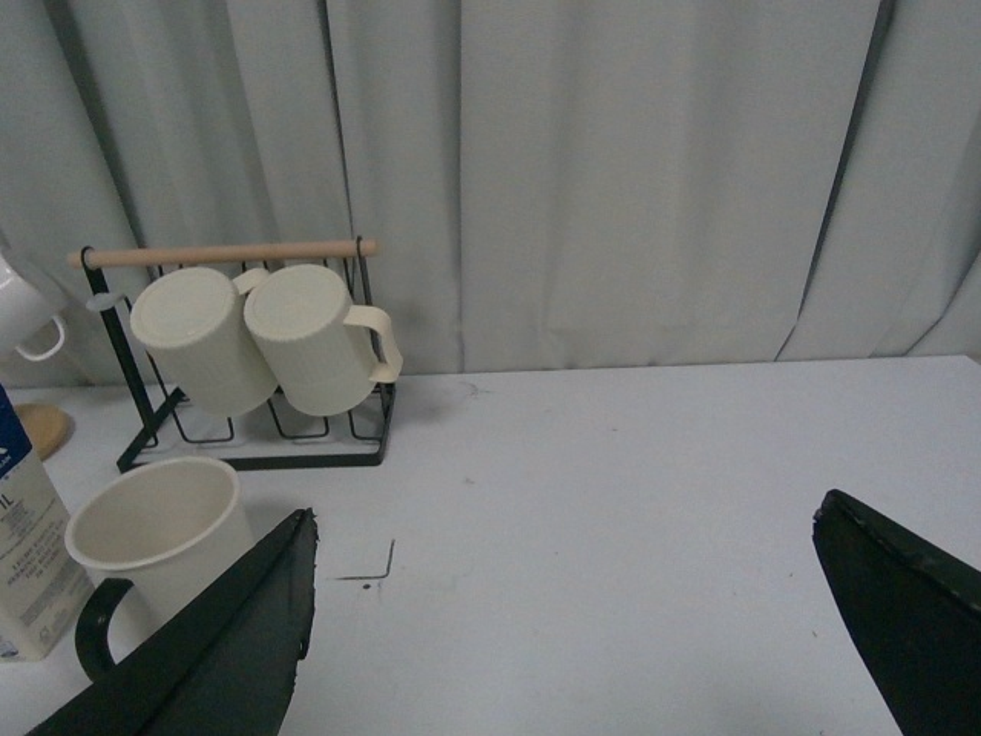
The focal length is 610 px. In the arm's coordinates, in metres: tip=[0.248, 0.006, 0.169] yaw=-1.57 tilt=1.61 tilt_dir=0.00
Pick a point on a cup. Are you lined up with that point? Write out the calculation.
Cup: pixel (304, 322)
Going straight down, the gripper lands: below the image
Offset right in the image ≈ -0.142 m
Offset up in the image ≈ 0.318 m
Image right, in the arm's axes = (cos(yaw), sin(yaw)) = (cos(-1.57), sin(-1.57)) = (0.001, -1.000)
Image up, in the arm's axes = (-sin(yaw), cos(yaw)) = (1.000, 0.001)
Move = offset right × image right + offset up × image up = -0.142 × (0.001, -1.000) + 0.318 × (1.000, 0.001) = (0.318, 0.142) m
Goal = tip + move = (0.248, 0.006) + (0.318, 0.142) = (0.566, 0.148) m
Distance to move = √(0.318² + 0.142²) = 0.348 m
Lined up (within 0.02 m)? 0.348 ≥ 0.02, so no
